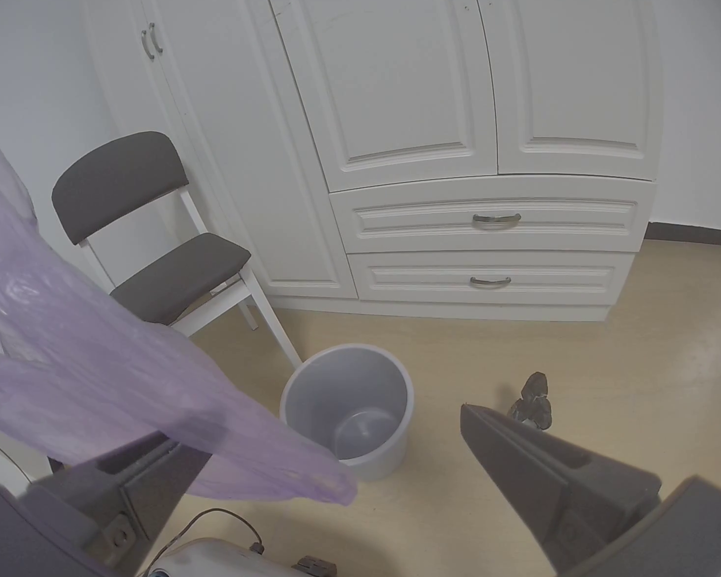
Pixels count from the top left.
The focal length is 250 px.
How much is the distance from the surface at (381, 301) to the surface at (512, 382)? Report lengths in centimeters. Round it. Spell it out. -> forty-five centimetres
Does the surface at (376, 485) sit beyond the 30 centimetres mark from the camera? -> yes
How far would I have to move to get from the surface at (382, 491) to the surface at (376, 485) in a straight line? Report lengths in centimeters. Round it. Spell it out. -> two centimetres
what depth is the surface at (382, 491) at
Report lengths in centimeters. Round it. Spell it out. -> forty-five centimetres
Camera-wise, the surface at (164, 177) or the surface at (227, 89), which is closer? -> the surface at (227, 89)
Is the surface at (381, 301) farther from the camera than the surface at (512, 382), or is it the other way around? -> the surface at (381, 301)
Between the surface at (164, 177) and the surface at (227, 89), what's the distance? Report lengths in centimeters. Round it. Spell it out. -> thirty centimetres
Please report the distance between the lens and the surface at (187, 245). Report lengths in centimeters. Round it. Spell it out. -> sixty-two centimetres
